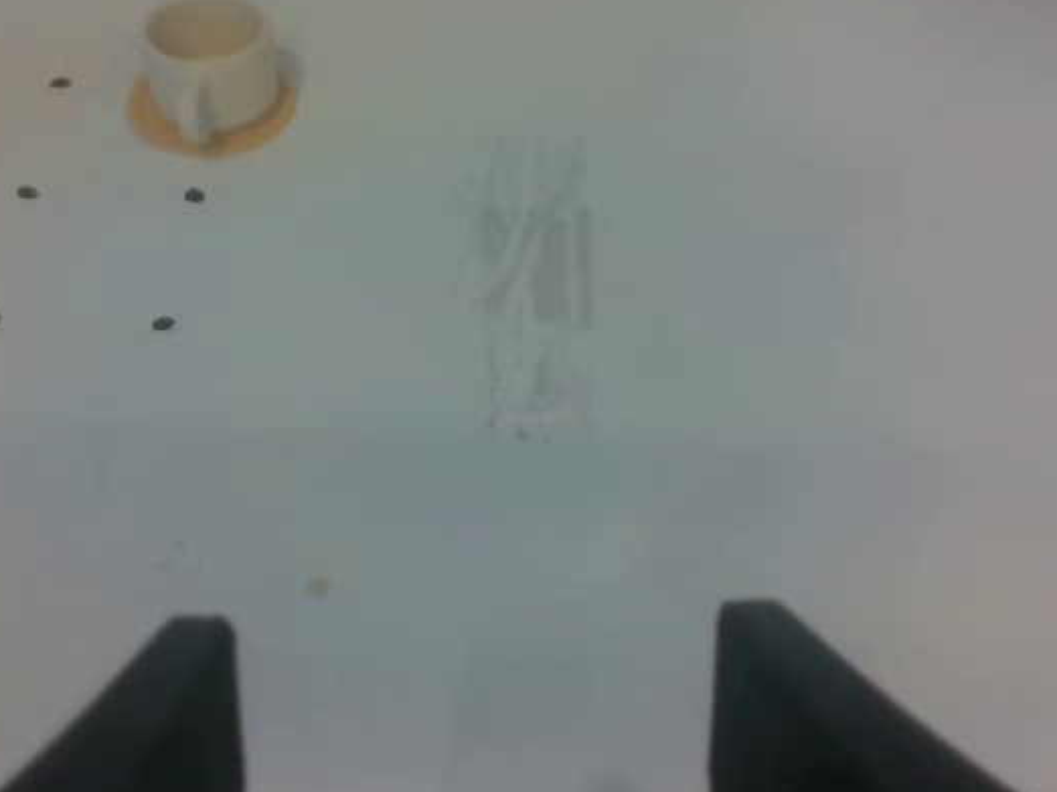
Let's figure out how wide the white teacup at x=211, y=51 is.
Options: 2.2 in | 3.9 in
2.2 in

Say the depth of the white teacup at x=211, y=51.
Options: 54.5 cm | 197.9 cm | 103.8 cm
54.5 cm

